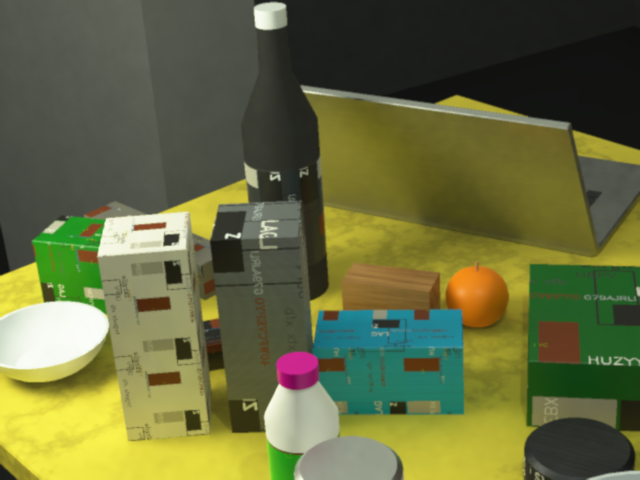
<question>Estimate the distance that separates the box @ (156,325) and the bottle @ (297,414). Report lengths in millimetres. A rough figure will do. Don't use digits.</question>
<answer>One hundred eighty-three millimetres</answer>
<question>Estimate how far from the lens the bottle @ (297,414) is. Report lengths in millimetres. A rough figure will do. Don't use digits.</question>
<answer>Eight hundred fifty-two millimetres</answer>
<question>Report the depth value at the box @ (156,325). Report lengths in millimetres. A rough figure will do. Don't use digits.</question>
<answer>Nine hundred eighty millimetres</answer>
